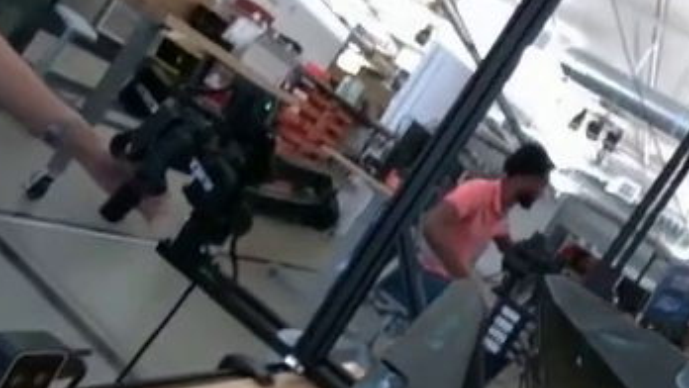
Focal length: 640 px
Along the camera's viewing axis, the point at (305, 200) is 103.6 cm out.
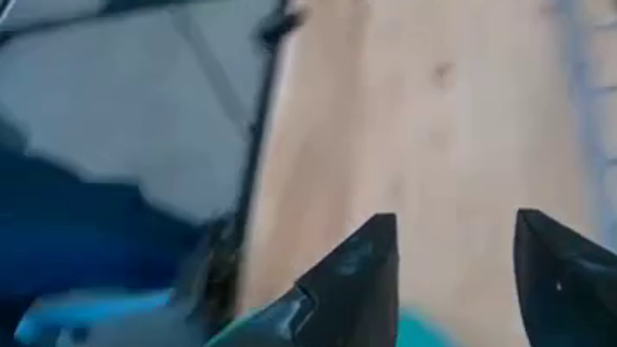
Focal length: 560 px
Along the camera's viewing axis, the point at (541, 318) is 8.6 cm out.
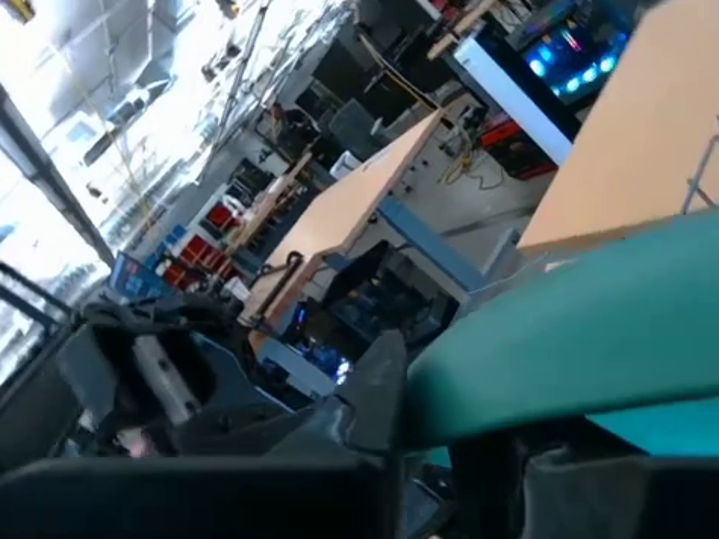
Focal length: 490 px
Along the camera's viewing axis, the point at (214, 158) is 409.4 cm out.
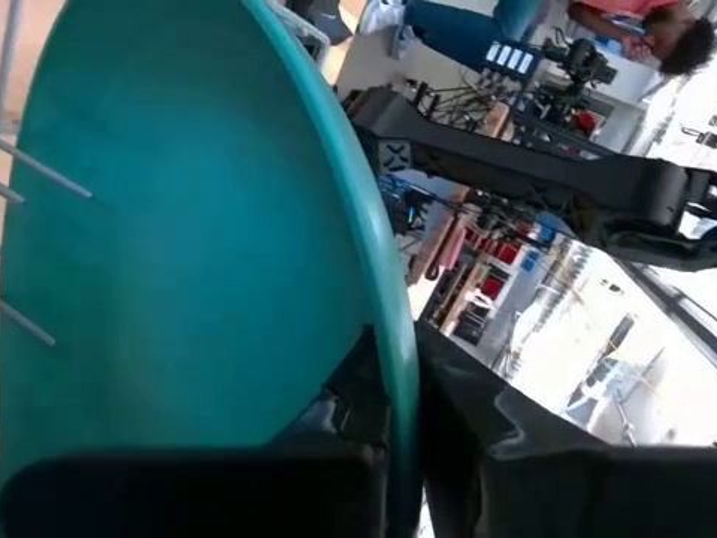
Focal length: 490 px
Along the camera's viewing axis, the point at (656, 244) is 38.5 cm out.
